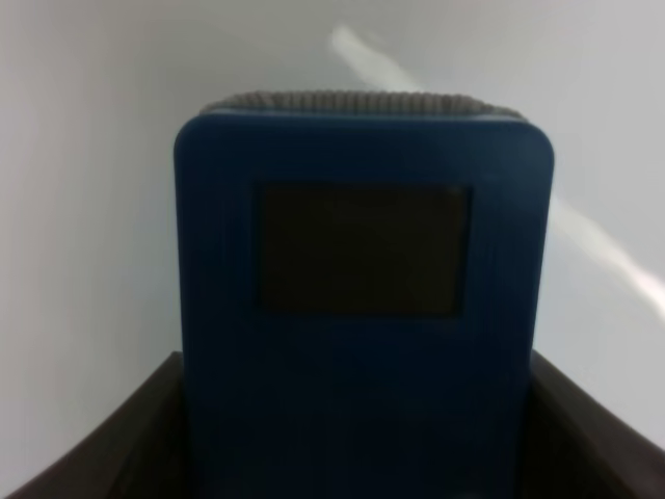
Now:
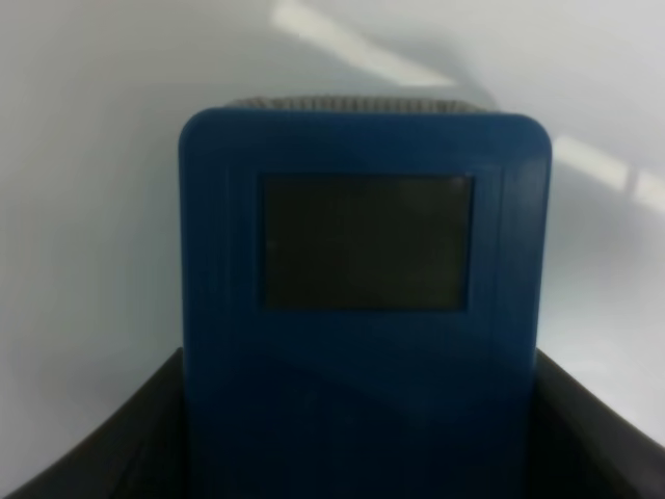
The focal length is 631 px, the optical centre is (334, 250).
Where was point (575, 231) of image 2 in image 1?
[557, 189]
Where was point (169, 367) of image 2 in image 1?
on the gripper
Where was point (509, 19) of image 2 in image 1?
[549, 56]
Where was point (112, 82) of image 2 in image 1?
[312, 36]
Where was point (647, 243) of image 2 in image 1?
[599, 208]
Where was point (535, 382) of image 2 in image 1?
on the gripper
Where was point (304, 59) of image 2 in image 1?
[425, 50]
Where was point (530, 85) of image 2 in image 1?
[552, 97]
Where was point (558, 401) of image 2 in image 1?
on the gripper
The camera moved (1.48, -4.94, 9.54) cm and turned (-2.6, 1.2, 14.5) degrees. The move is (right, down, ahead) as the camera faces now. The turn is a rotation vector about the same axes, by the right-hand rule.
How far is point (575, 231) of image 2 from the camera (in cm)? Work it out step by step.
Same point in image 1: (557, 189)
Lens distortion: small
Corrected for the turn = (557, 189) rotated by (2.6, -1.2, -14.5) degrees = (518, 108)
Shift in y = 108 - 231 = -123 px
Pixels from centre = 108 - 250 = -142 px
Depth = (focal length × move down - pixels from centre × move ahead) / shift = (631 × (-4.94) - (-142) × 9.54) / (-123) = (-3117.14 - (-1354.68)) / (-123) = -1762.46 / (-123) = 14.3 cm
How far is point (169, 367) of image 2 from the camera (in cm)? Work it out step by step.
Same point in image 1: it moves with the camera, so can't triangulate
Depth ≈ 11.7 cm
